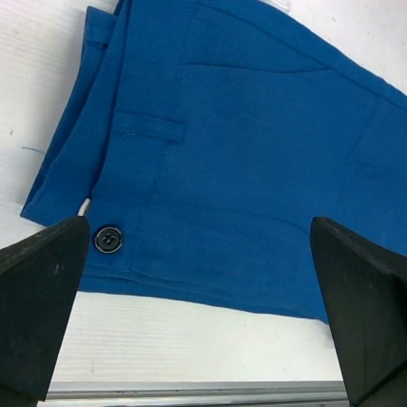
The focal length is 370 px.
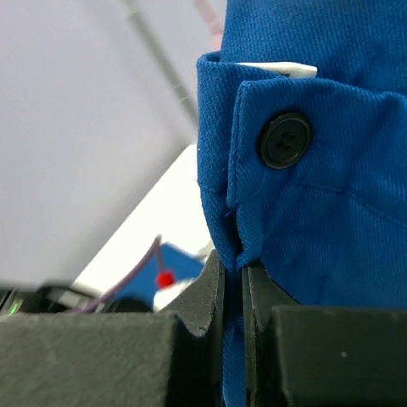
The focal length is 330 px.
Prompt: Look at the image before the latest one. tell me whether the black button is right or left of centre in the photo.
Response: left

